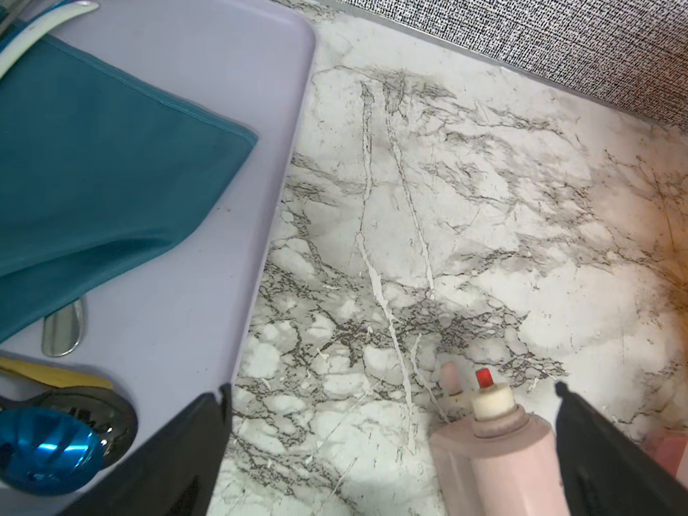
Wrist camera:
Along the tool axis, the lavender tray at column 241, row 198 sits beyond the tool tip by 179mm.
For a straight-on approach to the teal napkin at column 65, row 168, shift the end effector 216mm left and 9mm up.
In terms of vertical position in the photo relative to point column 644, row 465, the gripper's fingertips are further up.
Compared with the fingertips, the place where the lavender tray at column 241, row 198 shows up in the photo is higher.
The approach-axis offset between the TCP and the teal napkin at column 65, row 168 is 159mm.
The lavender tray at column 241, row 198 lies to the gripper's left.
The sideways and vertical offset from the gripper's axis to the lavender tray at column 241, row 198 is 109mm left and 22mm down.
